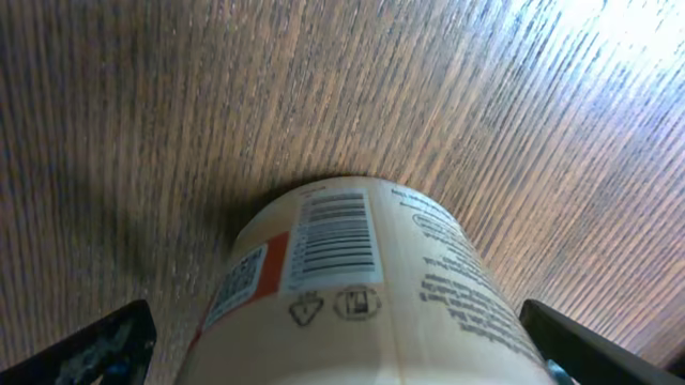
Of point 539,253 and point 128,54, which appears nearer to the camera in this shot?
point 128,54

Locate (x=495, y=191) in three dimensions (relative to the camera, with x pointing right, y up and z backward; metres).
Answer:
(0.042, 0.000, -0.094)

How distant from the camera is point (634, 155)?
9.0 cm

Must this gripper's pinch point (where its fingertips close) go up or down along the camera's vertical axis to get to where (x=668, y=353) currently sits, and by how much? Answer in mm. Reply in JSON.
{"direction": "down", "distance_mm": 25}

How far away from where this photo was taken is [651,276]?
0.11 meters

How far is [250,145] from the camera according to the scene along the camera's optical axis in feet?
0.28

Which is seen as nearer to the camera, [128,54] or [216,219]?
[128,54]

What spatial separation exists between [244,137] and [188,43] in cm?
2.3

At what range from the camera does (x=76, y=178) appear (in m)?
0.09

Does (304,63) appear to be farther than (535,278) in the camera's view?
No

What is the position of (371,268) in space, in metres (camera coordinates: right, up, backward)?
(0.005, -0.013, -0.056)

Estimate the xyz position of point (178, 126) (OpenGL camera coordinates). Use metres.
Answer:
(-0.038, 0.015, -0.082)

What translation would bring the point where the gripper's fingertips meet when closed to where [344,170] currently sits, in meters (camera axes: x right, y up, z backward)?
(0.001, 0.040, 0.006)

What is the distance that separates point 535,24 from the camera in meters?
0.07

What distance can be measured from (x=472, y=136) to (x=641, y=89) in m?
0.04

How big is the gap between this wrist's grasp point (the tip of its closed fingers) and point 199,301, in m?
0.04

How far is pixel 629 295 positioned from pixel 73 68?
0.17 m

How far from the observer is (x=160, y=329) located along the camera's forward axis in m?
0.09

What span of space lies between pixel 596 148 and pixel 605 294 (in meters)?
0.06

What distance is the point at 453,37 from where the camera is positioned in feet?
0.25

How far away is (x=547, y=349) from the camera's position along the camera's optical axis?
0.08 meters

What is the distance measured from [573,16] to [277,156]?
7.3cm

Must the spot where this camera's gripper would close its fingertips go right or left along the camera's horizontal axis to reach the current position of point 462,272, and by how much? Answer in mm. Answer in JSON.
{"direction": "right", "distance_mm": 22}

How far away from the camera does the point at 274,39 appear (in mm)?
74

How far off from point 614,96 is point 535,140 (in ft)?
0.07
